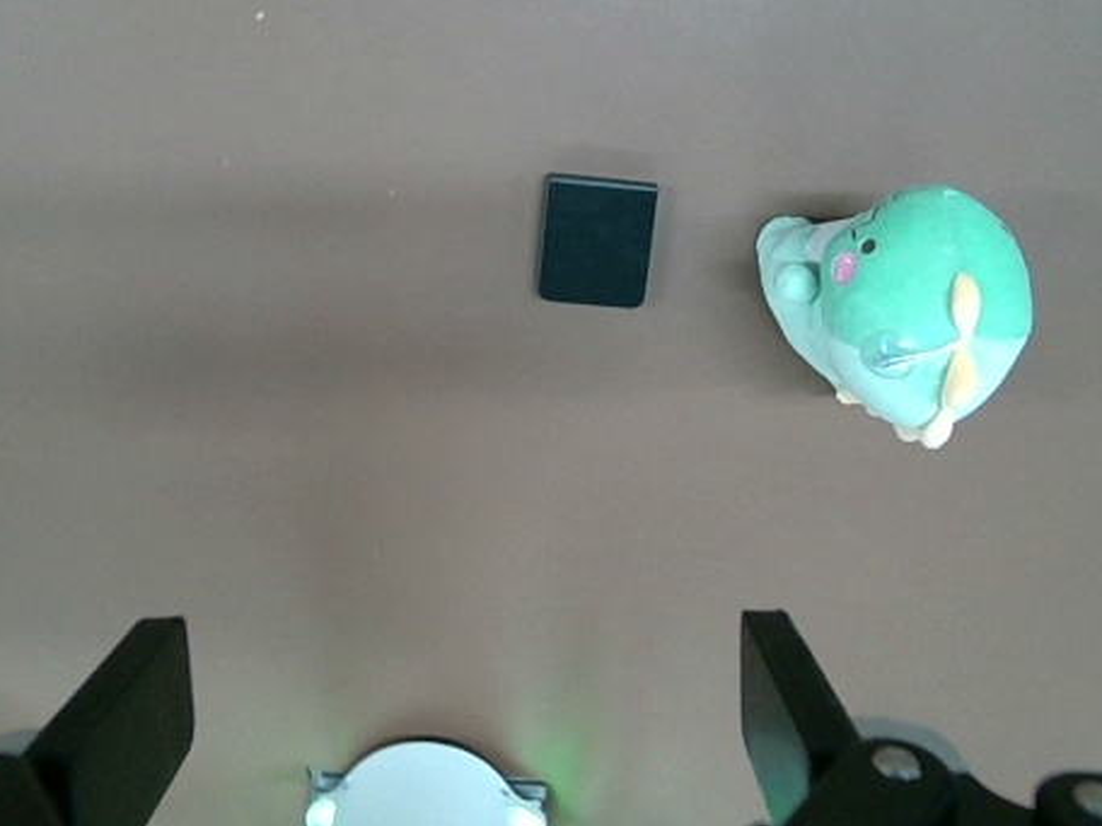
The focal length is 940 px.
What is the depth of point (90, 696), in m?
0.122
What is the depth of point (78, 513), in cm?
68.2
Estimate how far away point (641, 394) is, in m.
0.649
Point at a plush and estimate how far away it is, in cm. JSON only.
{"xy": [905, 307], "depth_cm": 45.3}
